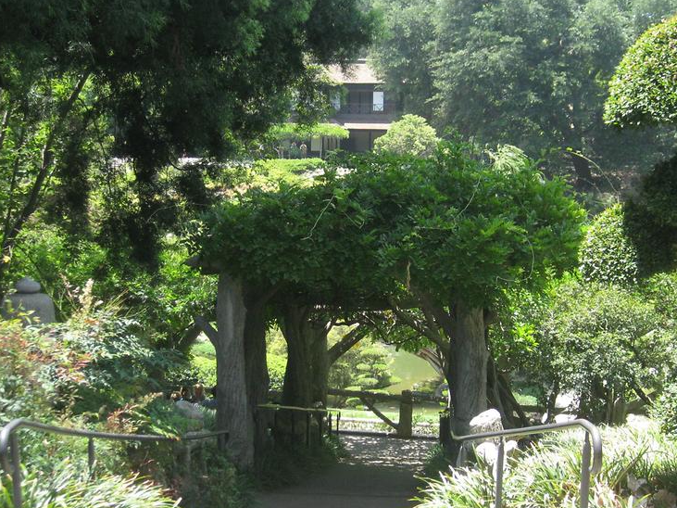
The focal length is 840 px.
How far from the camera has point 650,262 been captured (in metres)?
7.25

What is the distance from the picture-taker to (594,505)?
5251 millimetres

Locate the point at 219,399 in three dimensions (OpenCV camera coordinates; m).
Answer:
(-1.36, 1.67, 9.73)

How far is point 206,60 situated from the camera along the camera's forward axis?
9297 mm

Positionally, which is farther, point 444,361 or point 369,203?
point 444,361

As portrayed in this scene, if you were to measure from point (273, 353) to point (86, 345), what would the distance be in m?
15.2

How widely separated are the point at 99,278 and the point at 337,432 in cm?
591

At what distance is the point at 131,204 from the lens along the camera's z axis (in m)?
11.0

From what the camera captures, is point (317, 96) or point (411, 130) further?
point (411, 130)

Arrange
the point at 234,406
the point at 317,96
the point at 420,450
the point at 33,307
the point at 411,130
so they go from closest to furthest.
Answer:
the point at 33,307 < the point at 234,406 < the point at 317,96 < the point at 420,450 < the point at 411,130

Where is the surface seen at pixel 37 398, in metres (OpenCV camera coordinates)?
(-1.94, 0.93, 5.48)

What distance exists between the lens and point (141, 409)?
293 inches

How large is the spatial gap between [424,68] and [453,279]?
1020 inches

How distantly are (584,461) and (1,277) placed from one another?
8427 mm

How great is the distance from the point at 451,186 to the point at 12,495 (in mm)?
5610

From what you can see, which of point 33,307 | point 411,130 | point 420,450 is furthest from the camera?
point 411,130

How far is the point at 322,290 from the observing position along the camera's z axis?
1142 centimetres

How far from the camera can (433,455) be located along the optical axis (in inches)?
447

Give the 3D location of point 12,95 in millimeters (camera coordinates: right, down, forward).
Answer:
(-3701, -1793, 9626)

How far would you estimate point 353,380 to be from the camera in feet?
75.7

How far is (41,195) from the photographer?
1126 cm

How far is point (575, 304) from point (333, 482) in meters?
4.28
